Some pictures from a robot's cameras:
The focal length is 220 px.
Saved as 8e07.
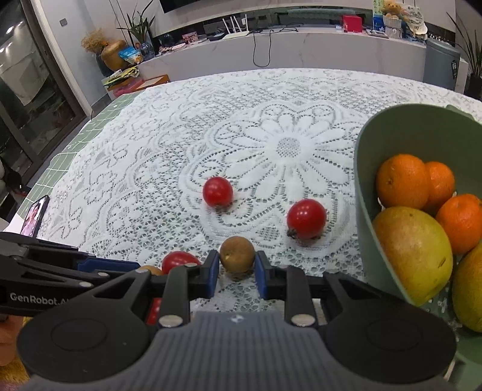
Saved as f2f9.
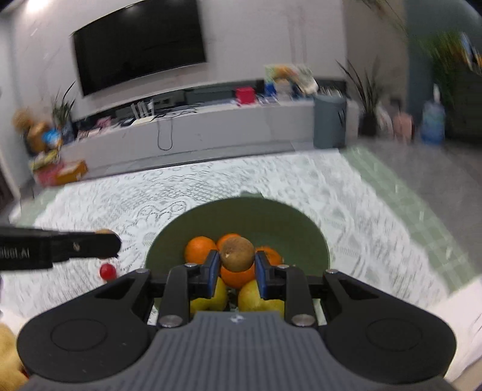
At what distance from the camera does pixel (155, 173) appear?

59.1 cm

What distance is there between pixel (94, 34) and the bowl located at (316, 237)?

223.7 cm

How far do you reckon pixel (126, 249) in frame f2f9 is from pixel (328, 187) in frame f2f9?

40.8 cm

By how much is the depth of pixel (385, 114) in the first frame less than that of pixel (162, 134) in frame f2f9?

155.3 cm

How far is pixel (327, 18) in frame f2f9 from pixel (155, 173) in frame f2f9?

192.1 cm

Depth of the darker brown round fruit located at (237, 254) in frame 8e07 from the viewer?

14.4 cm

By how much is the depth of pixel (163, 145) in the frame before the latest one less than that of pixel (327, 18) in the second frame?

100.0 cm

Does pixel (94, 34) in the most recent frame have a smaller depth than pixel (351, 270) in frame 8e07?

Nope

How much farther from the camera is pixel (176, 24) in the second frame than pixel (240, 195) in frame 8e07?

107.9 cm

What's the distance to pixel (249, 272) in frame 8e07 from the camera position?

17.0 cm

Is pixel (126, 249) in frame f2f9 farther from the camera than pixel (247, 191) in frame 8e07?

Yep

